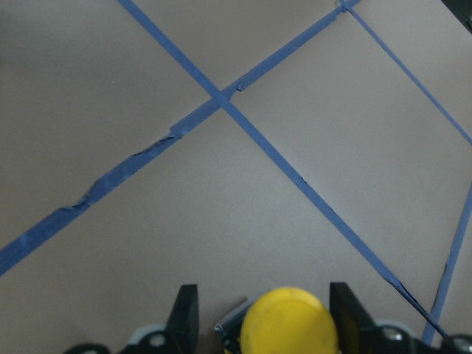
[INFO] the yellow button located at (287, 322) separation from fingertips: 3.0 centimeters.
